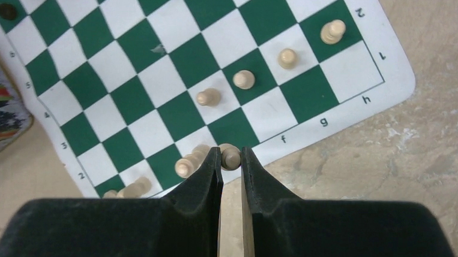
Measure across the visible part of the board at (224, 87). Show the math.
Physical size ≈ 37.4 cm
Edges: (20, 87), (413, 87)
Size in pixels = 413 - 20 = 393 px
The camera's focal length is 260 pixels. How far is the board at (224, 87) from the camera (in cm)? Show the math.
Distance = focal length * physical size / size in pixels = 260 * 37.4 / 393 = 24.7 cm
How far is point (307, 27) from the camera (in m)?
0.208
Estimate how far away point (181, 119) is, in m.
0.244
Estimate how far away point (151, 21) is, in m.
0.234
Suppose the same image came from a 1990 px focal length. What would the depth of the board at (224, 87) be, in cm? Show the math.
Distance = focal length * physical size / size in pixels = 1990 * 37.4 / 393 = 189.4 cm
